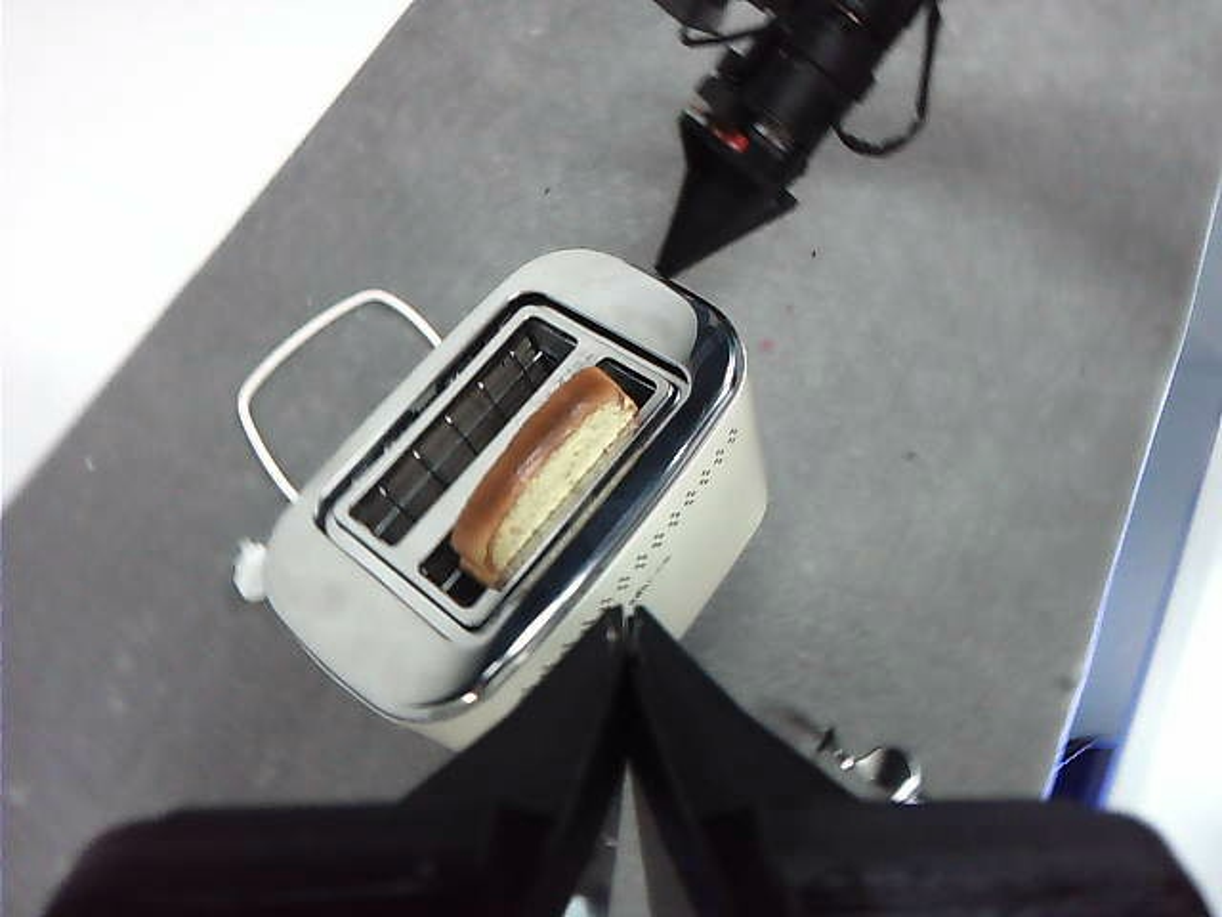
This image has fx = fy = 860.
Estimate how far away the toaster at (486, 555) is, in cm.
39.8
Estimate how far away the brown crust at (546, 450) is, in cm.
37.4
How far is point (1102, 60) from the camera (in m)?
0.695
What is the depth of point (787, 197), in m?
0.489
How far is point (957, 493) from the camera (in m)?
0.550
